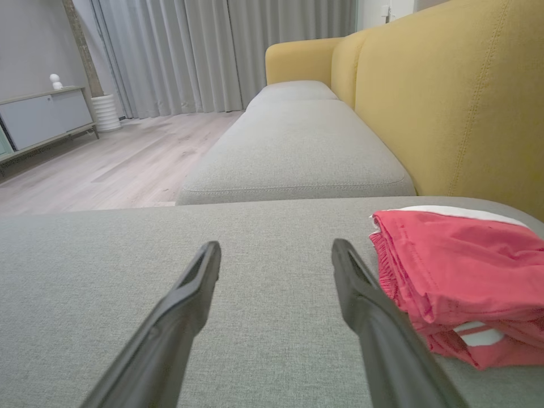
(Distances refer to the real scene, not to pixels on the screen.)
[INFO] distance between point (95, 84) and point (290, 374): 3714 millimetres
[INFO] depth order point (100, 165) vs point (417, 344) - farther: point (100, 165)
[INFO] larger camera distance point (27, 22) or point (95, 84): point (95, 84)
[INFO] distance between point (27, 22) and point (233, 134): 2827 millimetres
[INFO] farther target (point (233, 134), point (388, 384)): point (233, 134)
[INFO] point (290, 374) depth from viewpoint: 197 millimetres
